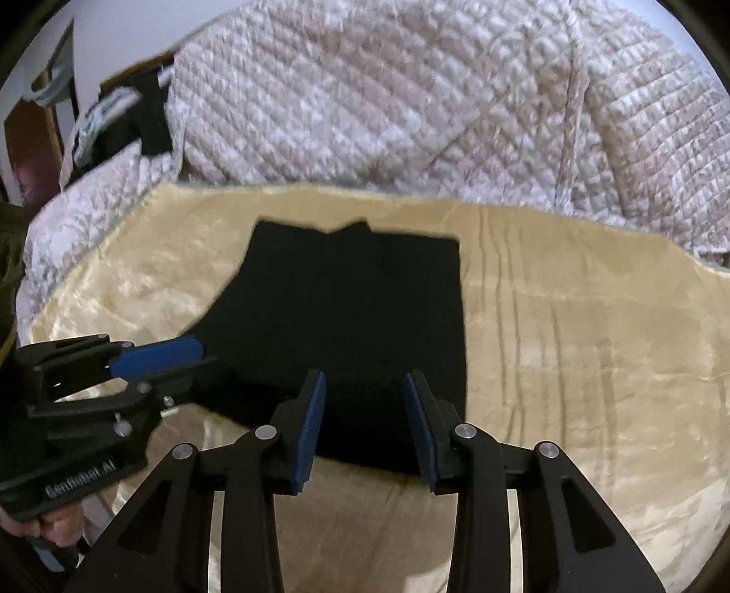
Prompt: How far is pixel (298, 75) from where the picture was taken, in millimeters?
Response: 375 millimeters.

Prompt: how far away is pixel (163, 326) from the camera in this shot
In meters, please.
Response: 0.224 meters.

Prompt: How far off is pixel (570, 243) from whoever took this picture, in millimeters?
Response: 252 millimeters.

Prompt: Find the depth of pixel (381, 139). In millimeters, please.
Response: 379 millimeters.

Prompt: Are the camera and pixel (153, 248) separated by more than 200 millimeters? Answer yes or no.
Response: Yes.

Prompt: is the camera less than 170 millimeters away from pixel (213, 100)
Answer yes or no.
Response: No.

